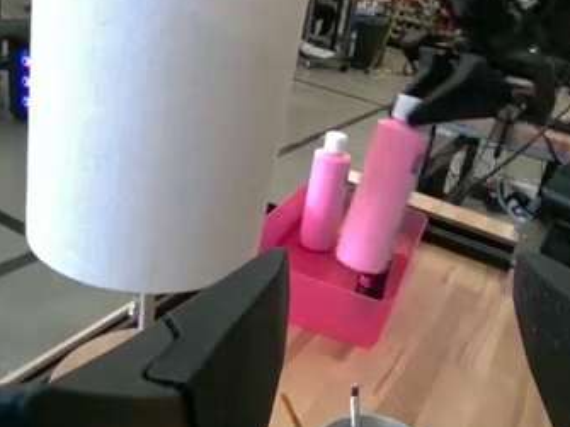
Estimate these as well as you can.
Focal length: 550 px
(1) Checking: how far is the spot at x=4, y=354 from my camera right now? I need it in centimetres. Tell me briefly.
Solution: Relative to the camera, the spot at x=4, y=354 sits at a depth of 178.1cm.
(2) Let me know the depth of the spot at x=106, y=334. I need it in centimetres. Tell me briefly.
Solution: The depth of the spot at x=106, y=334 is 51.6cm.
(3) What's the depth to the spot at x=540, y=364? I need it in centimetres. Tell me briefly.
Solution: The distance between the lens and the spot at x=540, y=364 is 9.0cm.
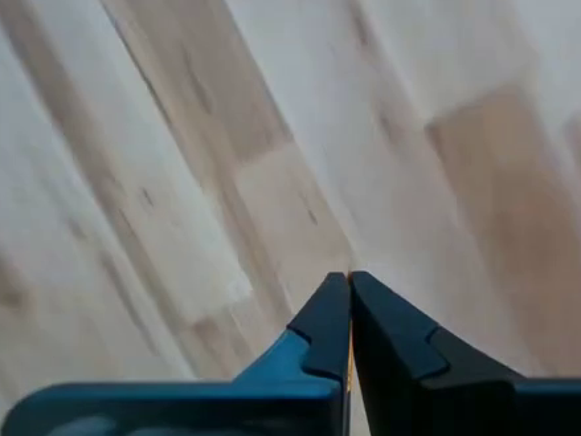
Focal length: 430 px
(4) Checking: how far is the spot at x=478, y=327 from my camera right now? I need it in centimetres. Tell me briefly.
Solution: Relative to the camera, the spot at x=478, y=327 sits at a depth of 16.6cm.
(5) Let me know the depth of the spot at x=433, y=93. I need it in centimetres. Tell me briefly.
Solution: The depth of the spot at x=433, y=93 is 15.4cm.
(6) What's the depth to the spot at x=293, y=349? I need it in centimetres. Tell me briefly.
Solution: The distance between the lens and the spot at x=293, y=349 is 6.6cm.
